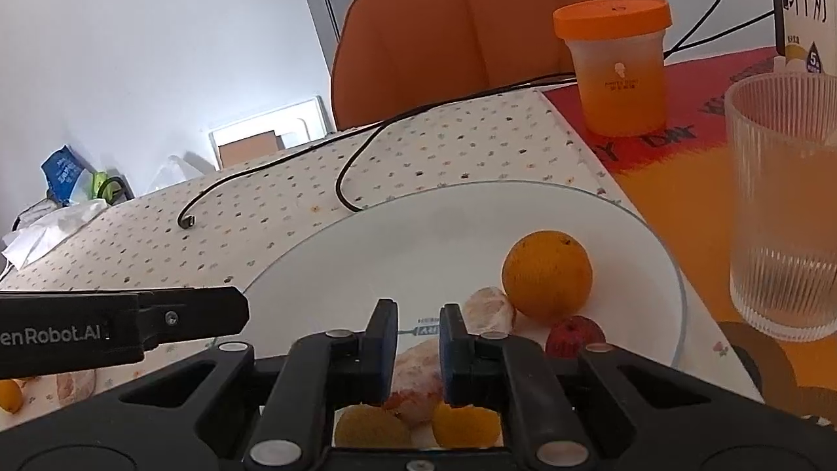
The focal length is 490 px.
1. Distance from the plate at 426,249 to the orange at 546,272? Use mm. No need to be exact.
Approximately 93 millimeters
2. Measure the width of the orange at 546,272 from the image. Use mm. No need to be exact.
Approximately 40 millimeters
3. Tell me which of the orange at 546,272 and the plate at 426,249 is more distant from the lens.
The plate
